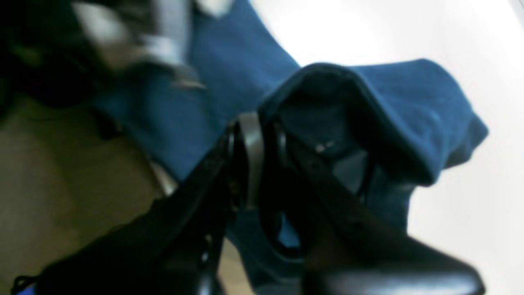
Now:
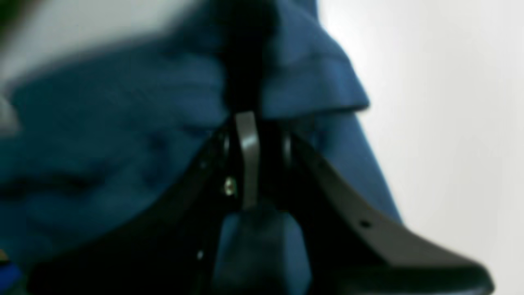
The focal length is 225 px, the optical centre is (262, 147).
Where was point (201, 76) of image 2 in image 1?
[272, 66]
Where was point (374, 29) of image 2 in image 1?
[358, 35]
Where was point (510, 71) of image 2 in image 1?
[443, 51]
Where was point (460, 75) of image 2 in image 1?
[413, 56]
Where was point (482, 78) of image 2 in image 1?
[426, 56]
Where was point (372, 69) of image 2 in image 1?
[361, 57]
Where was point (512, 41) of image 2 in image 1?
[440, 34]
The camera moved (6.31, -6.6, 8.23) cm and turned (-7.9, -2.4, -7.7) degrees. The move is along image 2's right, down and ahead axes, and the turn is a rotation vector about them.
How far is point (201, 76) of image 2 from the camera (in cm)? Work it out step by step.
In image 1: (272, 66)
Lens distortion: small
Corrected for the turn = (272, 66) rotated by (7.9, 2.4, 7.7) degrees = (296, 31)
Parallax in x = 296 - 201 = 95 px
Pixels from centre = 296 - 262 = 34 px
Depth = (focal length * move right - pixels from centre * move ahead) / parallax = (225 * 6.31 - 34 * 8.23) / 95 = (1419.75 - 279.82) / 95 = 1139.93 / 95 = 12.0 cm
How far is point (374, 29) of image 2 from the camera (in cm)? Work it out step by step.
In image 1: (358, 35)
Lens distortion: small
Corrected for the turn = (358, 35) rotated by (7.9, 2.4, 7.7) degrees = (396, 7)
Parallax in x = 396 - 374 = 22 px
Pixels from centre = 396 - 262 = 134 px
Depth = (focal length * move right - pixels from centre * move ahead) / parallax = (225 * 6.31 - 134 * 8.23) / 22 = (1419.75 - 1102.82) / 22 = 316.93 / 22 = 14.4 cm
